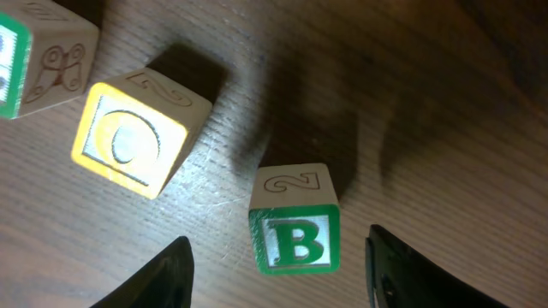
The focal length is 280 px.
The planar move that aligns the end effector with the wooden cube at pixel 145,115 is 1.4 inches left and 1.9 inches up.
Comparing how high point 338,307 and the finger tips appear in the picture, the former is lower.
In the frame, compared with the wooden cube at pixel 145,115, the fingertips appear lower.
